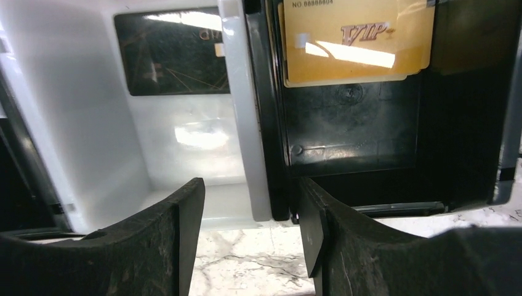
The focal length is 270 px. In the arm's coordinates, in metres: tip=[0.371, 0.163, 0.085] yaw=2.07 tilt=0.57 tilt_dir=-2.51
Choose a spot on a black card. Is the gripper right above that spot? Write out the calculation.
Black card: pixel (172, 58)
Spot straight below the gripper: (250, 182)
Error right in the image ~ -0.063 m
Error up in the image ~ 0.068 m
Image right, in the arm's axes = (cos(yaw), sin(yaw)) = (cos(2.07), sin(2.07)) = (-0.479, 0.878)
Image up, in the arm's axes = (-sin(yaw), cos(yaw)) = (-0.878, -0.479)
Move = error right * image right + error up * image up = -0.063 * (-0.479, 0.878) + 0.068 * (-0.878, -0.479) = (-0.030, -0.088) m
Target = tip + move = (0.371, 0.163) + (-0.030, -0.088) = (0.341, 0.075) m
Length of the move = sqrt((-0.030)**2 + (-0.088)**2) = 0.093 m
Lined up (within 0.02 m)? 0.093 >= 0.02, so no
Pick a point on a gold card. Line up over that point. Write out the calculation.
Gold card: pixel (357, 44)
Spot straight below the gripper: (250, 182)
Error right in the image ~ 0.065 m
Error up in the image ~ 0.075 m
Image right, in the arm's axes = (cos(yaw), sin(yaw)) = (cos(2.07), sin(2.07)) = (-0.479, 0.878)
Image up, in the arm's axes = (-sin(yaw), cos(yaw)) = (-0.878, -0.479)
Move = error right * image right + error up * image up = 0.065 * (-0.479, 0.878) + 0.075 * (-0.878, -0.479) = (-0.097, 0.021) m
Target = tip + move = (0.371, 0.163) + (-0.097, 0.021) = (0.274, 0.184) m
Length of the move = sqrt((-0.097)**2 + 0.021**2) = 0.099 m
Lined up already (within 0.02 m)? 0.099 >= 0.02, so no
